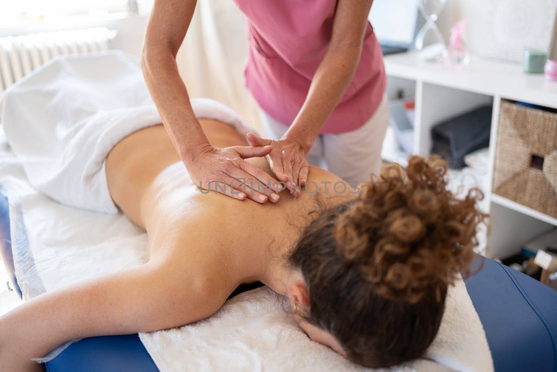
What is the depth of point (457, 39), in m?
2.44
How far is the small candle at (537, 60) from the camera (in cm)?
209.4
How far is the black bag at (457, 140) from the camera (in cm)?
241.2
